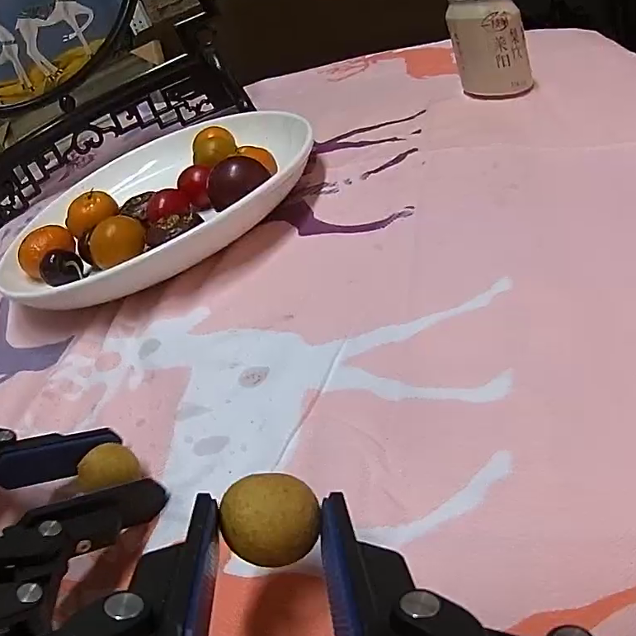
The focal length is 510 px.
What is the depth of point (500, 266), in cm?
20.4
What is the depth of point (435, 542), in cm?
13.7
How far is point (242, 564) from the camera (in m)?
0.154
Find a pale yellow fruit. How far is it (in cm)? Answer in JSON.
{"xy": [269, 511], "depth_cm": 11.6}
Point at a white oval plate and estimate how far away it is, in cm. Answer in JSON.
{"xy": [149, 167], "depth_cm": 42.9}
